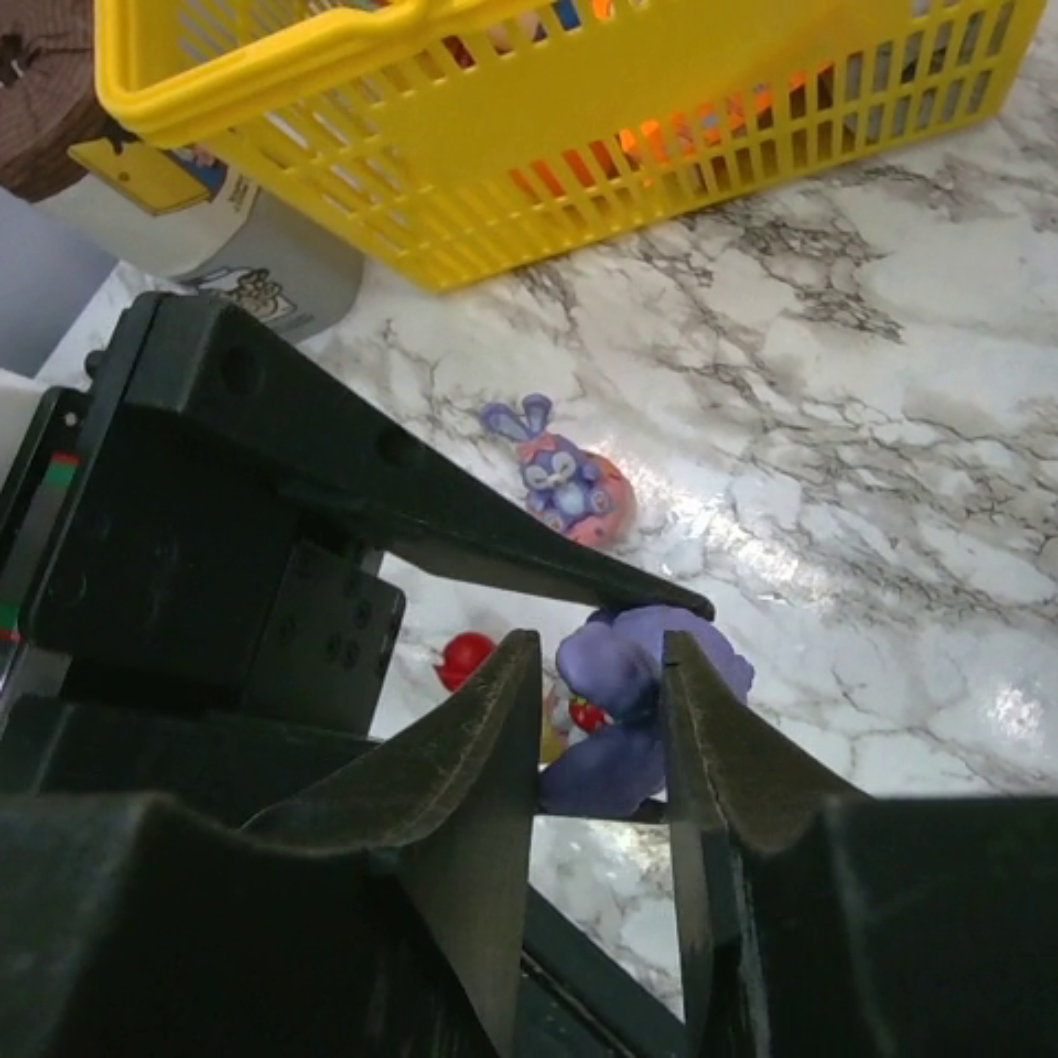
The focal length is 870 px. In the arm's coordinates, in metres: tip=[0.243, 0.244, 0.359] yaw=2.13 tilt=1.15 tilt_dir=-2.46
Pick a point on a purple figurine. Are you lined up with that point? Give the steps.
Purple figurine: pixel (609, 772)
Going straight down, the gripper lands at: (626, 659)
Error right in the image ≈ -0.005 m
Error up in the image ≈ -0.022 m
Image right, in the arm's axes = (cos(yaw), sin(yaw)) = (cos(2.13), sin(2.13)) = (-0.531, 0.848)
Image up, in the arm's axes = (-sin(yaw), cos(yaw)) = (-0.848, -0.531)
Move = error right * image right + error up * image up = -0.005 * (-0.531, 0.848) + (-0.022) * (-0.848, -0.531) = (0.021, 0.007) m
New position = tip + move = (0.243, 0.244) + (0.021, 0.007) = (0.264, 0.251) m
Distance to move = sqrt(0.021^2 + 0.007^2) = 0.022 m
Lined up (within 0.02 m)? 0.022 >= 0.02, so no
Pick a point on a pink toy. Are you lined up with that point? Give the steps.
Pink toy: pixel (578, 494)
Going straight down, the gripper lands at: (626, 659)
Error right in the image ≈ -0.110 m
Error up in the image ≈ 0.134 m
Image right, in the arm's axes = (cos(yaw), sin(yaw)) = (cos(2.13), sin(2.13)) = (-0.531, 0.848)
Image up, in the arm's axes = (-sin(yaw), cos(yaw)) = (-0.848, -0.531)
Move = error right * image right + error up * image up = -0.110 * (-0.531, 0.848) + 0.134 * (-0.848, -0.531) = (-0.055, -0.164) m
New position = tip + move = (0.243, 0.244) + (-0.055, -0.164) = (0.188, 0.080) m
Distance to move = sqrt((-0.055)^2 + (-0.164)^2) = 0.173 m
Lined up (within 0.02 m)? 0.173 >= 0.02, so no
